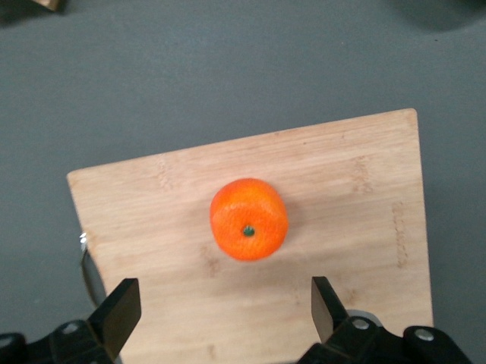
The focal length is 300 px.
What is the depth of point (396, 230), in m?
0.284
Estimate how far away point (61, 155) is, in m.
0.289
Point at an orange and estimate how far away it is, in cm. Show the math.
Position in the image: (248, 219)
Opposite edges: (235, 180), (261, 258)
Size in pixels = sqrt((261 - 235)**2 + (258 - 180)**2) = 82 px
Physical size ~ 6.8 cm
Depth = focal length * physical size / size in pixels = 300 * 6.8 / 82 = 24.9 cm
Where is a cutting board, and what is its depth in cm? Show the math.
Position in the image: (346, 176)
Opposite edges: (102, 280), (425, 219)
Size in pixels = sqrt((425 - 102)**2 + (280 - 219)**2) = 329 px
Physical size ~ 32.5 cm
Depth = focal length * physical size / size in pixels = 300 * 32.5 / 329 = 29.6 cm
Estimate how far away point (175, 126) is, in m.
0.284
